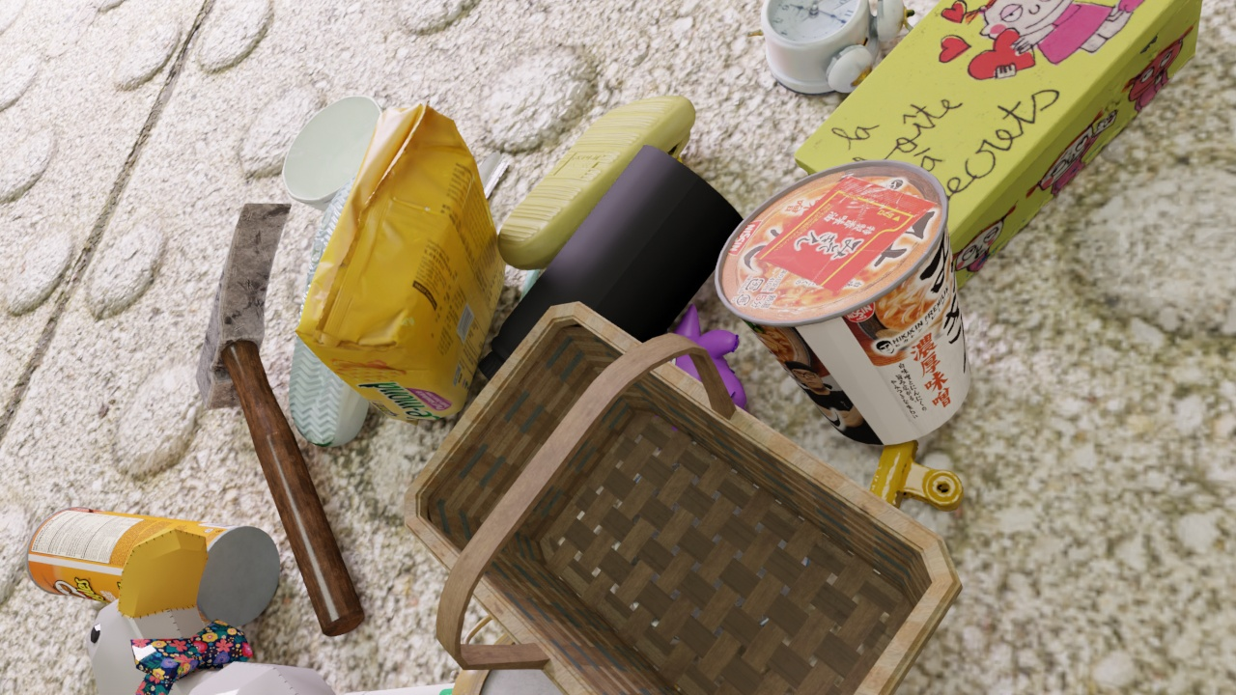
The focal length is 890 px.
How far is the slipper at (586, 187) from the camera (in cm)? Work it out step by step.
Opposite edges: (500, 254), (687, 98)
True size across the view ≈ 17.8 cm
Size in the image = √((687 - 500)² + (254 - 98)²) = 244 px
Depth = focal length · true size / size in the image = 890 · 17.8 / 244 = 64.9 cm
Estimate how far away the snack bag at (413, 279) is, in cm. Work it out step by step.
Opposite edges: (454, 122), (361, 394)
True size across the view ≈ 19.6 cm
Size in the image = √((454 - 361)² + (394 - 122)²) = 287 px
Depth = focal length · true size / size in the image = 890 · 19.6 / 287 = 60.8 cm
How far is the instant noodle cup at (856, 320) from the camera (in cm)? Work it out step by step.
Opposite edges: (866, 160), (866, 444)
True size across the view ≈ 15.7 cm
Size in the image = 444 - 160 = 284 px
Depth = focal length · true size / size in the image = 890 · 15.7 / 284 = 49.2 cm
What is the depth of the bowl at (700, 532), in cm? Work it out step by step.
Opposite edges: (595, 566), (836, 565)
True size across the view ≈ 14.0 cm
Size in the image = √((836 - 595)² + (566 - 565)²) = 241 px
Depth = focal length · true size / size in the image = 890 · 14.0 / 241 = 51.7 cm
